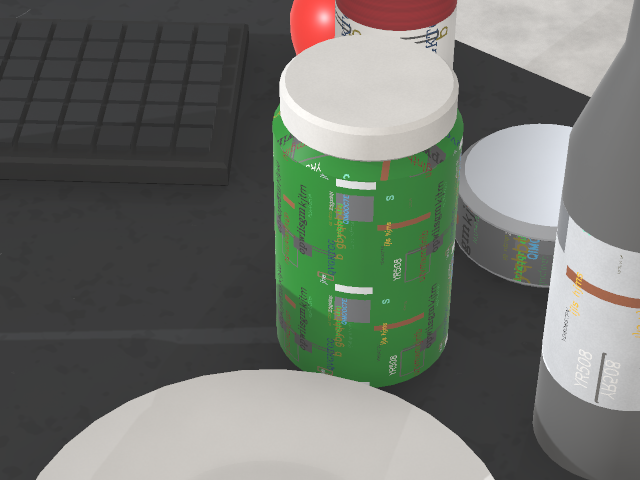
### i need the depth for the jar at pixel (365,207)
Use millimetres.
approximately 560 mm

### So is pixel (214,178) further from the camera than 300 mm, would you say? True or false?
true

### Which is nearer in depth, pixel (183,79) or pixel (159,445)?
pixel (159,445)

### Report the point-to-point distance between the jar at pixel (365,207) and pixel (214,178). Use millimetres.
approximately 182 mm

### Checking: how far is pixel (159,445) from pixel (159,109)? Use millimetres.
approximately 220 mm

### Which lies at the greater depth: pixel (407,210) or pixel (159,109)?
pixel (159,109)

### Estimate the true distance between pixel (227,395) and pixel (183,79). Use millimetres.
approximately 226 mm

